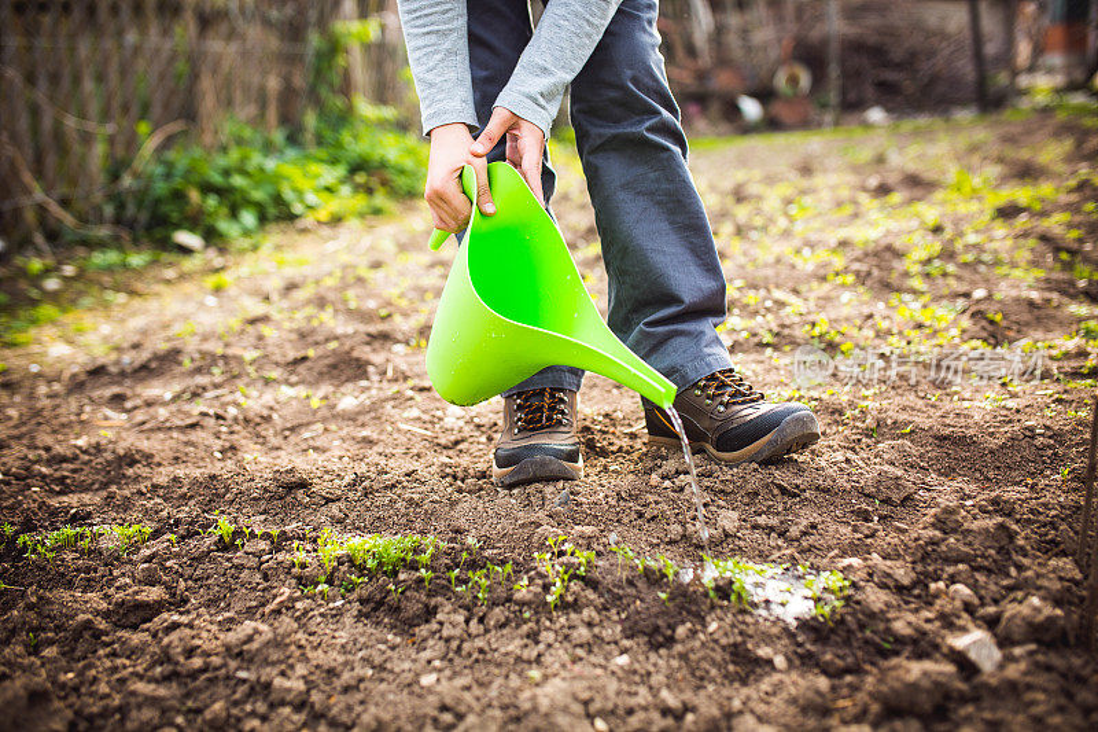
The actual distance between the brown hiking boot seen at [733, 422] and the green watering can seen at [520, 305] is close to 0.4 meters.
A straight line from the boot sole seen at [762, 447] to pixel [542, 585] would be 0.4 meters long.
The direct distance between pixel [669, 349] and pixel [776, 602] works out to 0.4 meters.
